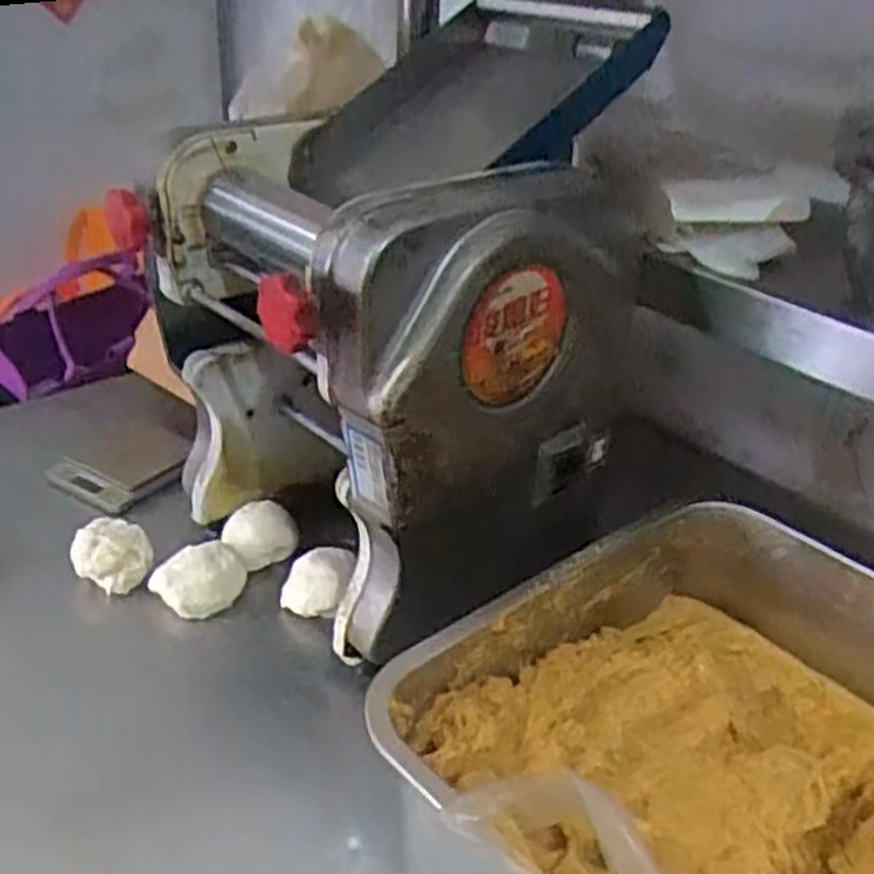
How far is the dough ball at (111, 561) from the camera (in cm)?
78.9
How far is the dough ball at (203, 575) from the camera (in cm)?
76.9
